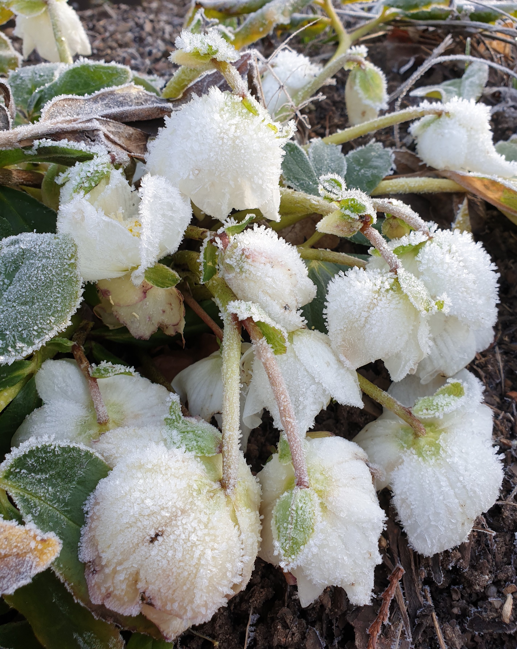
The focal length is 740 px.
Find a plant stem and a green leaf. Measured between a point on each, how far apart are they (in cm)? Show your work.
Plant stem: pixel (231, 402), depth ~ 23.0 cm
Green leaf: pixel (80, 82), depth ~ 31.4 cm
Offset in the image plane ~ 14.4 cm
Depth offset = 31.4 - 23.0 = 8.4 cm
Distance = sqrt(offset in the image plane**2 + depth offset**2) = sqrt(14.4**2 + 8.4**2) = 16.7 cm
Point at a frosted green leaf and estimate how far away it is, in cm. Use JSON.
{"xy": [294, 522], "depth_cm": 21.6}
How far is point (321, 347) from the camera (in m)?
0.247
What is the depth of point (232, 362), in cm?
23.7
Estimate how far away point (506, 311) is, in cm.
34.6
